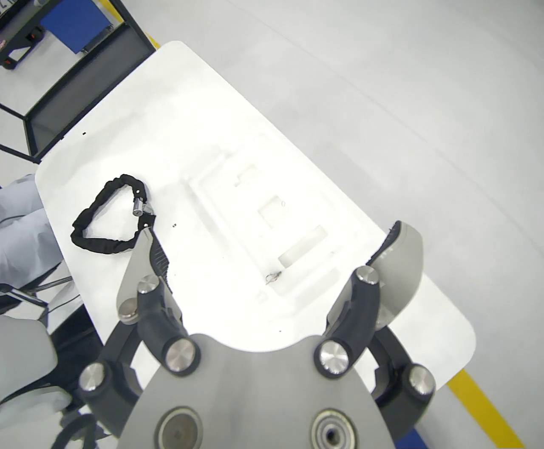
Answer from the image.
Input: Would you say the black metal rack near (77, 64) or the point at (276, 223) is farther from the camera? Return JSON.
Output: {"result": "black metal rack near (77, 64)"}
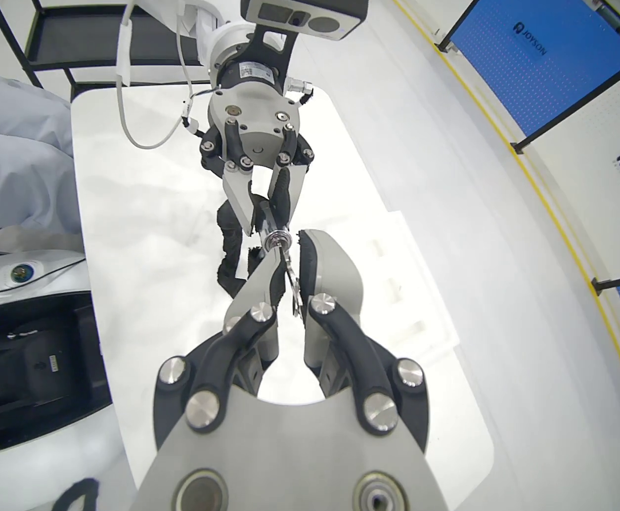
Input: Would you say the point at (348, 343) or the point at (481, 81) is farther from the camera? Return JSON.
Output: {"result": "point at (481, 81)"}
